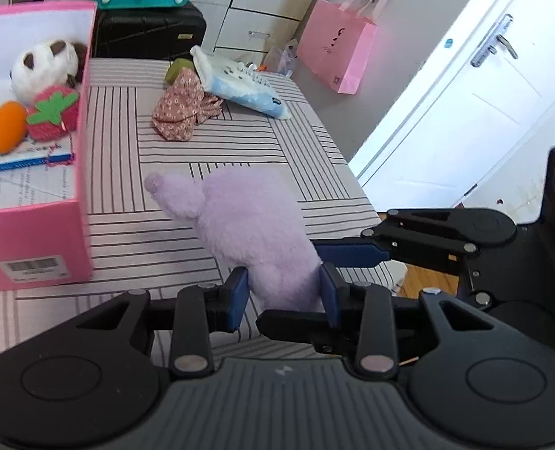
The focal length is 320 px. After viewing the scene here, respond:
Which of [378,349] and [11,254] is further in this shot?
[11,254]

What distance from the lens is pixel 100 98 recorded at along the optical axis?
1.055 feet

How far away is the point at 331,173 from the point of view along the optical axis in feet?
1.361

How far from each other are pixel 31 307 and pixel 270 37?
4.353 feet

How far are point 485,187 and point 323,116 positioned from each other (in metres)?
1.061

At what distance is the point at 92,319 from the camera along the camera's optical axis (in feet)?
0.249

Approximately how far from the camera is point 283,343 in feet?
0.827

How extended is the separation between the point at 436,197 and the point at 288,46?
1034mm

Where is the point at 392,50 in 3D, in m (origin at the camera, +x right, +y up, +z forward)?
(0.349, 0.525, 0.813)

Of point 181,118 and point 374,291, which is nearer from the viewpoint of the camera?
point 374,291

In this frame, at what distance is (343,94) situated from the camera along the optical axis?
1.020 m

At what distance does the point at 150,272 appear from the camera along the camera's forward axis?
0.813 ft

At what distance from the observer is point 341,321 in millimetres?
108

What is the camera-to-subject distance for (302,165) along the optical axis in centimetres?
40.1

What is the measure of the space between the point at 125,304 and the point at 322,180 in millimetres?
337

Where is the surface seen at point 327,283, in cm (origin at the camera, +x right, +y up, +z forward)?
(2.1, -2.4, 12.9)

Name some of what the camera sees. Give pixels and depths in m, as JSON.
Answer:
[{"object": "tabletop", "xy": [212, 143], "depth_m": 0.357}, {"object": "purple plush", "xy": [254, 229], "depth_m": 0.151}]

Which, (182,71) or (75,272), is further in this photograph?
(182,71)
